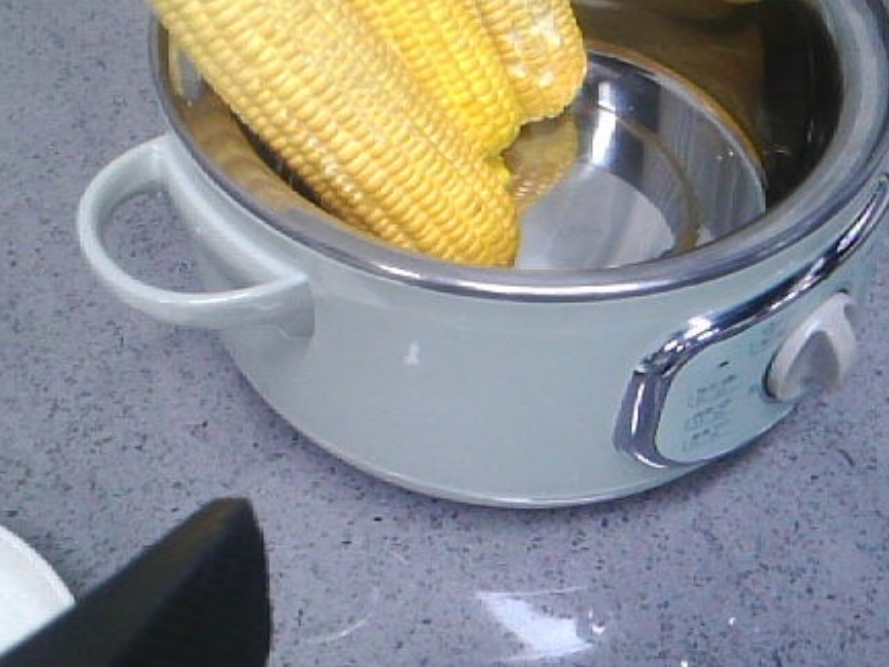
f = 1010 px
Prompt: I need to know whether the white plate at (x=3, y=591) is less than 7.1in from the hand's fingertips.
Response: No.

Prompt: Give the along-axis distance from the fingertip plane to the pot. A rough figure will do.
Response: 6in.

